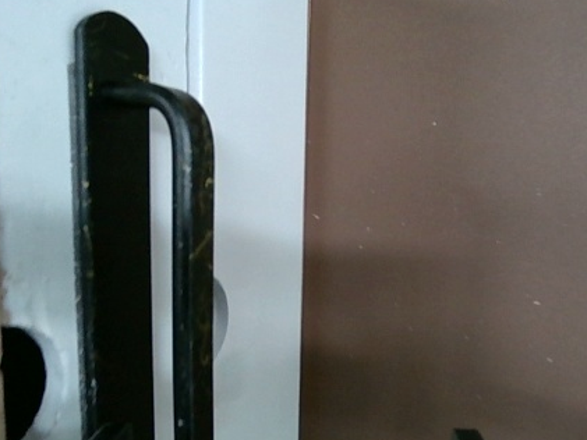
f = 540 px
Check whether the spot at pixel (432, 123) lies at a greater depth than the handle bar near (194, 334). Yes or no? Yes.
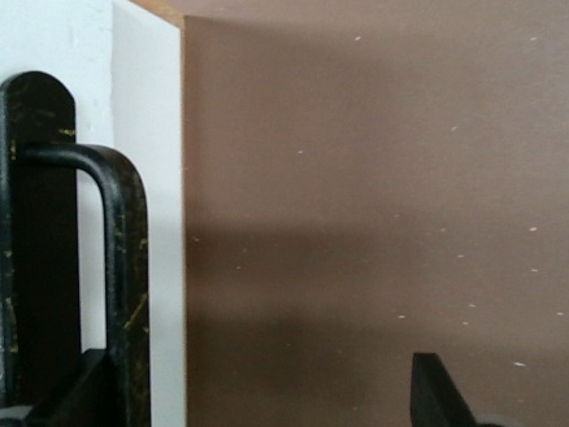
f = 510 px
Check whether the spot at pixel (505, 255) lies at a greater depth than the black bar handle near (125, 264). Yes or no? Yes.
